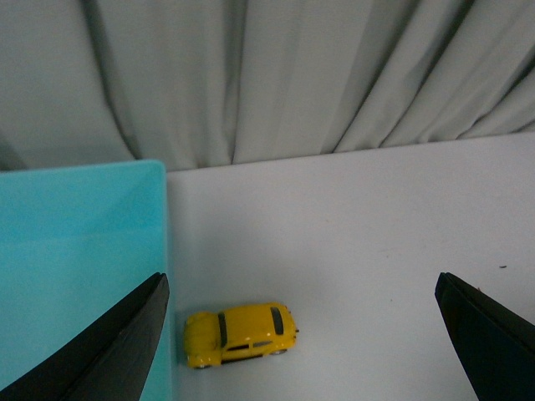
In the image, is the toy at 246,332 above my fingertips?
no
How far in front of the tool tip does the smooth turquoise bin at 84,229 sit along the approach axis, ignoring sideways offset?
around 22.1 cm
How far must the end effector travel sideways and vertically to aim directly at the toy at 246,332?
left by 2.7 cm, down by 17.1 cm
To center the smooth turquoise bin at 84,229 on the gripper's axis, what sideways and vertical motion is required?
left by 20.6 cm, down by 13.3 cm
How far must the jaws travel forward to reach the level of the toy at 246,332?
around 11.8 cm
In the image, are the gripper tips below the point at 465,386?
no
